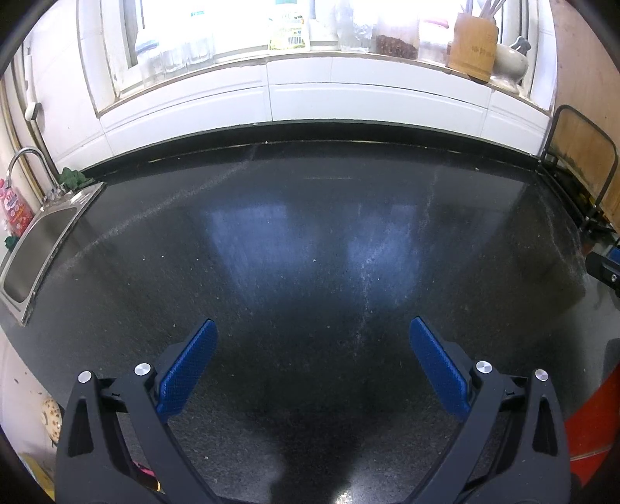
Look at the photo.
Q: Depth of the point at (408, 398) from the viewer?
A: roughly 14.7 centimeters
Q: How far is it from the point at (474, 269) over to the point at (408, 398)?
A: roughly 15.8 centimeters
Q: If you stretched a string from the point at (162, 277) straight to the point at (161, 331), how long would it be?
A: roughly 6.6 centimeters
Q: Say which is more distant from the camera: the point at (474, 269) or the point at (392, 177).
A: the point at (392, 177)
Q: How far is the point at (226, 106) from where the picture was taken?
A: roughly 37.2 centimeters
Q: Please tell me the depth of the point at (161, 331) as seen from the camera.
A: roughly 18.7 centimeters
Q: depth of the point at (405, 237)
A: roughly 25.1 centimeters
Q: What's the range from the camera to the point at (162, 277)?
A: roughly 22.8 centimeters
